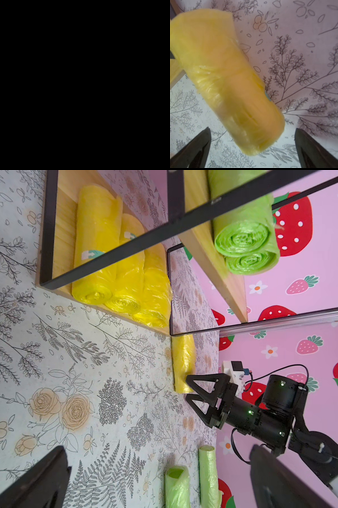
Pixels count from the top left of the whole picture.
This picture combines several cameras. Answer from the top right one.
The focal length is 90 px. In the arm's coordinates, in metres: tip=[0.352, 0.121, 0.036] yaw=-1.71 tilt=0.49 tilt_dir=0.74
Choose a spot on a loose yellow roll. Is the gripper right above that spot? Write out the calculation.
Loose yellow roll: pixel (223, 81)
Where the gripper would land: (261, 120)
Offset right in the image ~ -0.021 m
Offset up in the image ~ 0.053 m
Image right, in the arm's axes = (cos(yaw), sin(yaw)) = (cos(-1.71), sin(-1.71)) = (-0.139, -0.990)
Image up, in the arm's axes = (-sin(yaw), cos(yaw)) = (0.990, -0.139)
Move = offset right * image right + offset up * image up = -0.021 * (-0.139, -0.990) + 0.053 * (0.990, -0.139) = (0.055, 0.013) m
Goal = tip + move = (0.352, 0.121) + (0.055, 0.013) = (0.407, 0.134) m
Distance to move = sqrt(0.055**2 + 0.013**2) = 0.057 m
Lined up (within 0.02 m)? 0.057 >= 0.02, so no
